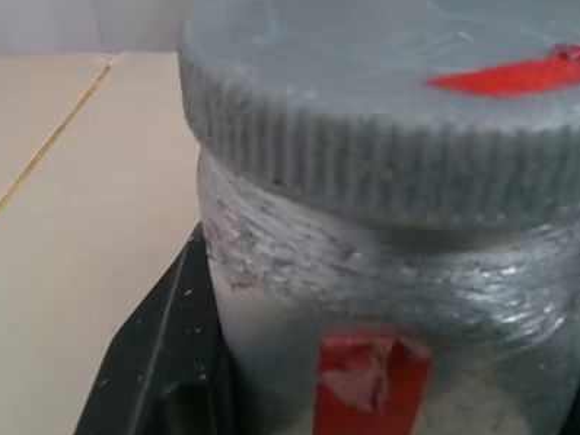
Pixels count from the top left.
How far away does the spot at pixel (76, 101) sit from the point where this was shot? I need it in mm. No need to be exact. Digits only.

521

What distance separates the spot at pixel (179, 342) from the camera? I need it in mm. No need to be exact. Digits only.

63

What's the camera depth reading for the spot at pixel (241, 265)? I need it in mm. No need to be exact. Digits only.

57

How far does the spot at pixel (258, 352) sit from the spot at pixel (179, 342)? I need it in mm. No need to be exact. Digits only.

9

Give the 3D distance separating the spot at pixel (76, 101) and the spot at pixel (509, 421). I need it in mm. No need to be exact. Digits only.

526

